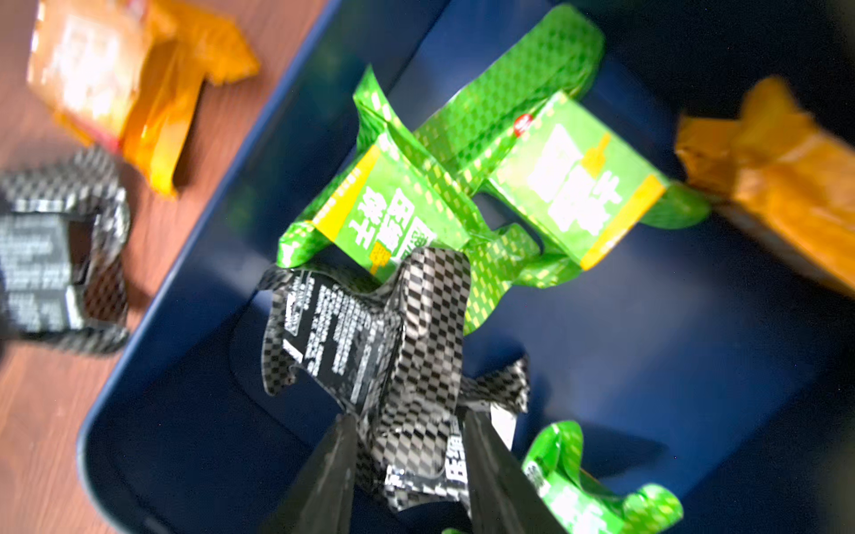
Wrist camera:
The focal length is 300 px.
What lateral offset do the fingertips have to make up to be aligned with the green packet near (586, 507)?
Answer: right 6.4 centimetres
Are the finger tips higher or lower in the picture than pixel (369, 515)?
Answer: higher
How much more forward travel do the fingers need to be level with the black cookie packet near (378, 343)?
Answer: 0.9 centimetres
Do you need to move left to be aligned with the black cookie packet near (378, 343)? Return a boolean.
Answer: true
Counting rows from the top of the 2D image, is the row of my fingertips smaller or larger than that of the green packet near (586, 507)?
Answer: smaller
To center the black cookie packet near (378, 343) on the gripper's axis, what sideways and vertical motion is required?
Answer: left 1.2 centimetres, up 2.7 centimetres
